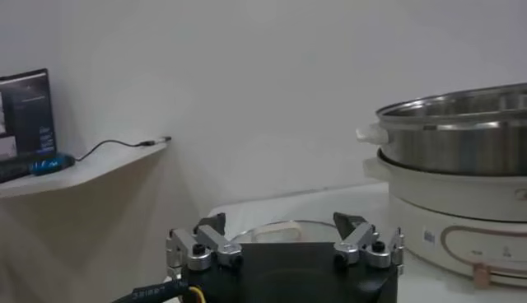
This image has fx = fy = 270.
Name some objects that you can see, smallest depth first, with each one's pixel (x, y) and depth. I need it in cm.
- stainless steel steamer pot: [483, 131], 29.4 cm
- white electric cooker: [474, 226], 32.4 cm
- glass pot lid: [277, 236], 48.4 cm
- blue black device: [60, 161], 54.5 cm

